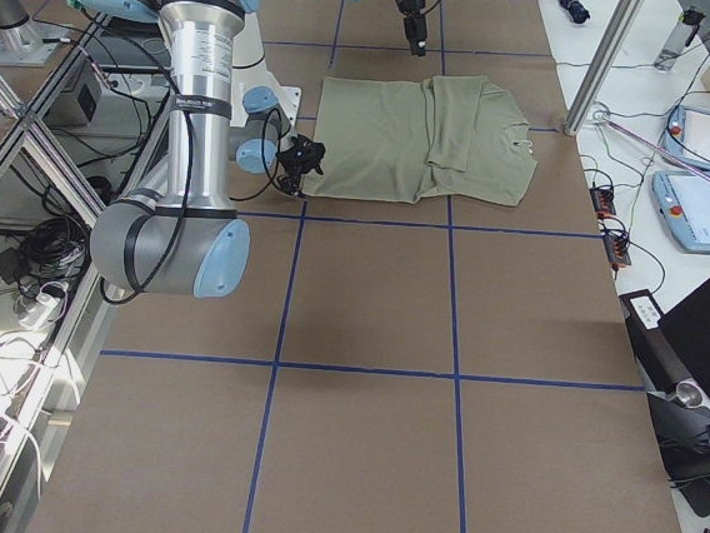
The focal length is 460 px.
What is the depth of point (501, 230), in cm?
123.2
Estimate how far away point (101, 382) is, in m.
0.999
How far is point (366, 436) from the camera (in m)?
0.935
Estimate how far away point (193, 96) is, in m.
0.641
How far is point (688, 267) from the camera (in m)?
1.283
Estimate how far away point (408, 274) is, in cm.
115.1
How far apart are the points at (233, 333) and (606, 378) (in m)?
0.834
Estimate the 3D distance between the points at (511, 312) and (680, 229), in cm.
63.6
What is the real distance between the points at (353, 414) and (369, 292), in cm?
28.9
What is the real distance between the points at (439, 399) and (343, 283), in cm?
34.9
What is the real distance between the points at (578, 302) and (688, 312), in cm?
22.6
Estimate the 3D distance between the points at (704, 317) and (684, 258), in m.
0.479
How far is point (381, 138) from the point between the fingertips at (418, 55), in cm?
26.2
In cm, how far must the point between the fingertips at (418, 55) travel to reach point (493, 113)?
34.0
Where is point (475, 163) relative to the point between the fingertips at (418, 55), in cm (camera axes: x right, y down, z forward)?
17.5, 30.1, 4.5
